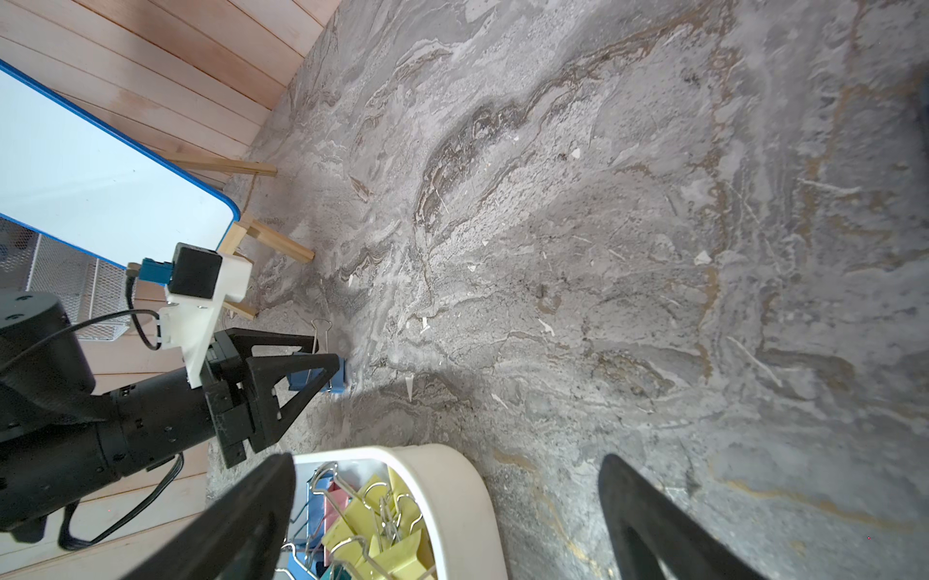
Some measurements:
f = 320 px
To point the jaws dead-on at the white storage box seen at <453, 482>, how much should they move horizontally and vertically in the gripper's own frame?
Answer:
Right by 0.3 centimetres and down by 8.5 centimetres
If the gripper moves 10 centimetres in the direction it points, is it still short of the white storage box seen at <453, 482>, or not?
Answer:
No
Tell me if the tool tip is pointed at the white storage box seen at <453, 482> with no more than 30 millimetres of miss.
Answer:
No
